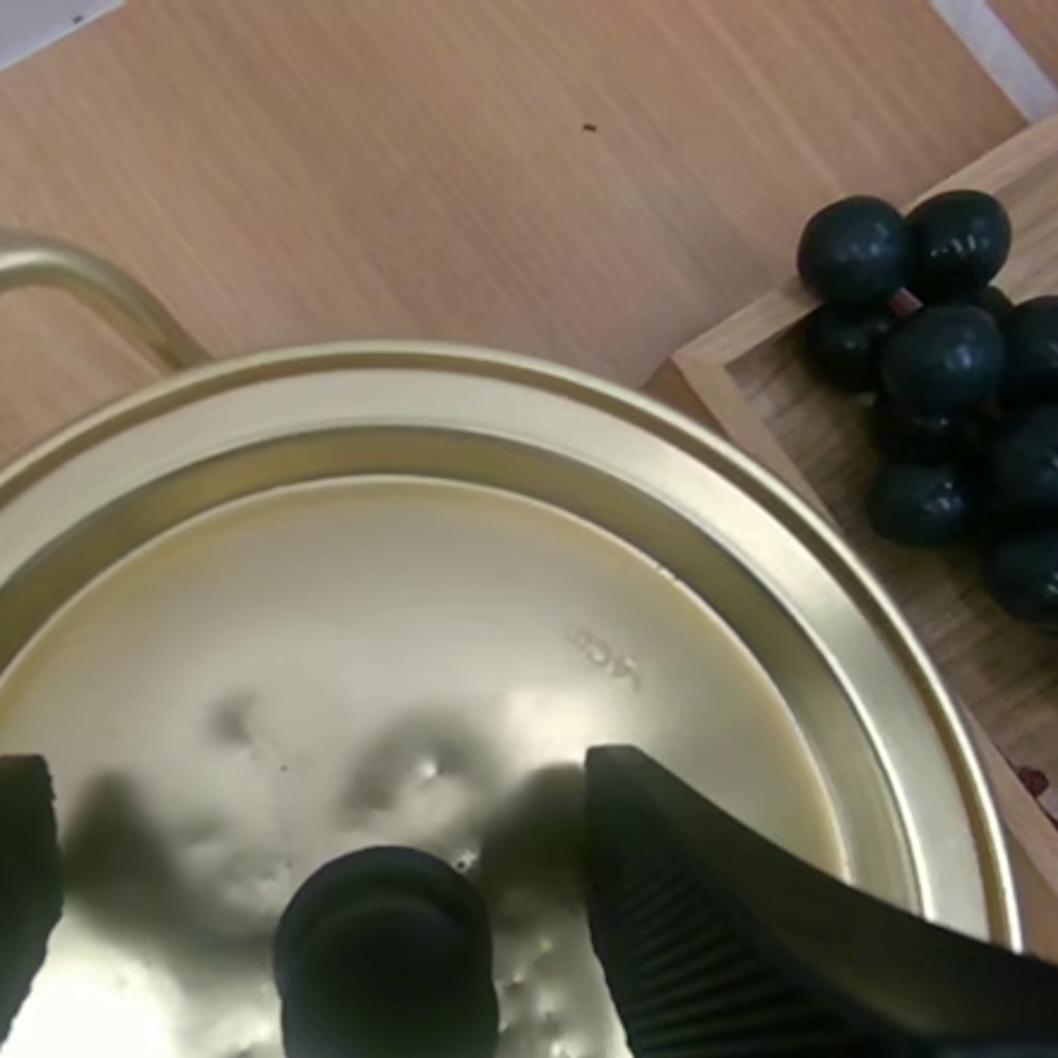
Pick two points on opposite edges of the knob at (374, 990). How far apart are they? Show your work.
Real size: about 2.3 cm
Edges: (279, 1000), (492, 978)
Size in pixels = sqrt((492 - 279)^2 + (1000 - 978)^2) = 214 px
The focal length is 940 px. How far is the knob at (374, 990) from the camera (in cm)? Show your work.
Distance from the camera = focal length * real size / size in pixels = 940 * 2.3 / 214 = 10.1 cm
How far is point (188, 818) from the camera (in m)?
0.127
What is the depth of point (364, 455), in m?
0.137
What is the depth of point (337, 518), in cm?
13.7
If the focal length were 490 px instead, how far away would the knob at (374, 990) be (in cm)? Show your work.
Distance from the camera = focal length * real size / size in pixels = 490 * 2.3 / 214 = 5.3 cm
